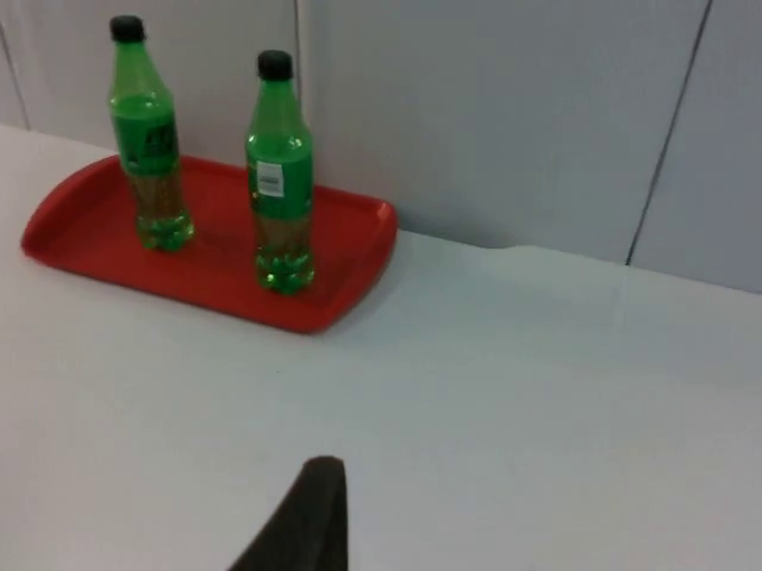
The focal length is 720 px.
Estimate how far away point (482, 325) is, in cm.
73.3
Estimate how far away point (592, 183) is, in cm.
78.0
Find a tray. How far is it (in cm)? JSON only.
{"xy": [214, 274], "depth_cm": 76.7}
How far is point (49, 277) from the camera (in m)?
0.755
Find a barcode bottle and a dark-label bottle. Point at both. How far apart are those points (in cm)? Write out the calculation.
Barcode bottle: pixel (280, 179), depth ≈ 67.0 cm
Dark-label bottle: pixel (145, 143), depth ≈ 71.1 cm
Offset across the image ≈ 14.2 cm
Depth offset = 71.1 - 67.0 = 4.1 cm
Straight-line distance = √(offset across the image² + depth offset²) = √(14.2² + 4.1²) = 14.8 cm
